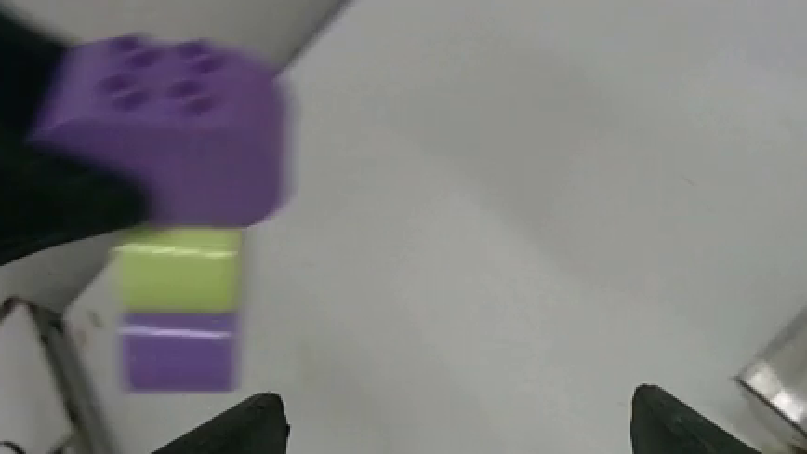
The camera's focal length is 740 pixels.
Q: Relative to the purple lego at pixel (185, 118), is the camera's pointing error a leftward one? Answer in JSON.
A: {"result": "no"}
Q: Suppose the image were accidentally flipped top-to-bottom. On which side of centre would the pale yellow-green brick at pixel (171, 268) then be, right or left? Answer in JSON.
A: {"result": "left"}
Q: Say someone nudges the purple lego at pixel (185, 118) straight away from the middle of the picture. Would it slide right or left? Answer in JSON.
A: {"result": "left"}
